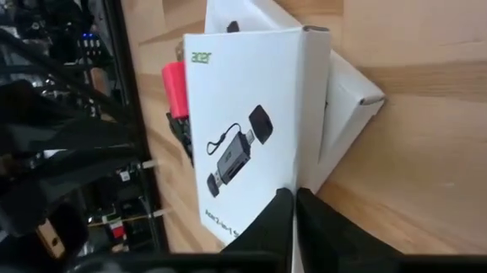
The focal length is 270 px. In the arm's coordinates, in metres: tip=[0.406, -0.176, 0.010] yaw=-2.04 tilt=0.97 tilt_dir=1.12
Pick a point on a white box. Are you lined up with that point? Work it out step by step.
White box: at (355, 99)
Spot straight below the gripper: (328, 190)
Offset right in the image ≈ 0.019 m
Offset up in the image ≈ 0.042 m
Image right, in the arm's axes = (cos(yaw), sin(yaw)) = (cos(-2.04), sin(-2.04)) = (-0.452, -0.892)
Image up, in the arm's axes = (-sin(yaw), cos(yaw)) = (0.892, -0.452)
Move = offset right * image right + offset up * image up = 0.019 * (-0.452, -0.892) + 0.042 * (0.892, -0.452) = (0.029, -0.036) m
New position = tip + move = (0.406, -0.176) + (0.029, -0.036) = (0.435, -0.212) m
Distance to move = sqrt(0.029^2 + (-0.036)^2) = 0.046 m
Lined up (within 0.02 m)? 0.046 >= 0.02, so no
